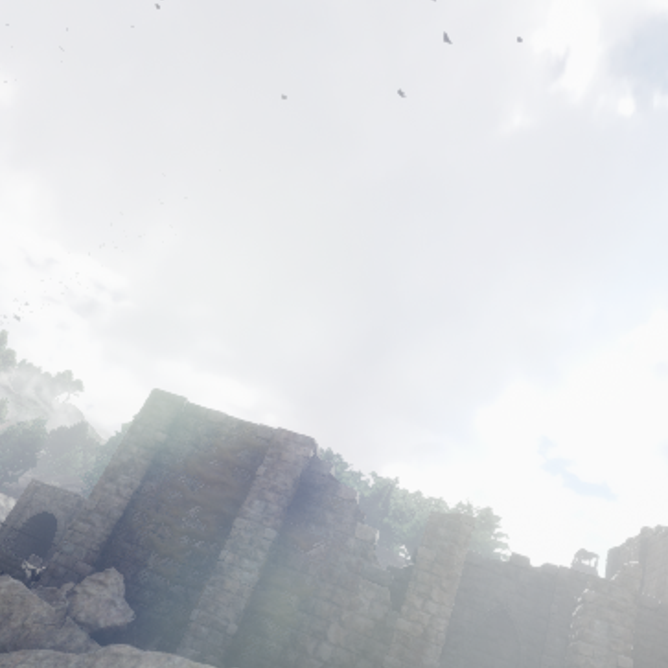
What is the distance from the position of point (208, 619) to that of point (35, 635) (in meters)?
4.15

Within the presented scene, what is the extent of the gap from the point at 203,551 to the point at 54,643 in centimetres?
448

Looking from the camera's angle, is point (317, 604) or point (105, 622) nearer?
point (105, 622)

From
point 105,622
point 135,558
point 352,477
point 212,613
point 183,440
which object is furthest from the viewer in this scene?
point 352,477

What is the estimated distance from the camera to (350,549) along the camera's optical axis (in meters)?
16.9

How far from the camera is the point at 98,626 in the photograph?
14.0m

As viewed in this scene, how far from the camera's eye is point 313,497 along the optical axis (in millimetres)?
17776

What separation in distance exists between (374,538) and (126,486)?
7.83 metres

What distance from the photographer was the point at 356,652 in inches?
606

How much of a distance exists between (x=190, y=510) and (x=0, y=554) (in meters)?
7.32

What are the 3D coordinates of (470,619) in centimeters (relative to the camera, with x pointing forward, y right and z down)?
(1989, 483, 1019)

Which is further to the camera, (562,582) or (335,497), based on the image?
(562,582)

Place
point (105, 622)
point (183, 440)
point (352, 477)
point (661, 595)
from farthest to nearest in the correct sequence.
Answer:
1. point (352, 477)
2. point (661, 595)
3. point (183, 440)
4. point (105, 622)

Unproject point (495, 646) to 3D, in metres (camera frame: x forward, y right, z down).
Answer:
(19.56, 5.66, 11.02)

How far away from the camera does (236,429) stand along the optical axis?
1938 centimetres

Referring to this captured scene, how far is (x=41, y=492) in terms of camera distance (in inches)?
1506

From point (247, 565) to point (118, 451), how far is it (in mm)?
5799

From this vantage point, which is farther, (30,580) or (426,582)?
(30,580)

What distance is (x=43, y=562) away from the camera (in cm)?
3193

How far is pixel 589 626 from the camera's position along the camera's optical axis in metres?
14.7

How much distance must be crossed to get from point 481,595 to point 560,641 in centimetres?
292

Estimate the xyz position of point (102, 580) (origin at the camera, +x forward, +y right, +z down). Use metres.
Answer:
(15.28, -5.89, 6.48)

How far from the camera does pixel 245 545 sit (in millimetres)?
16950
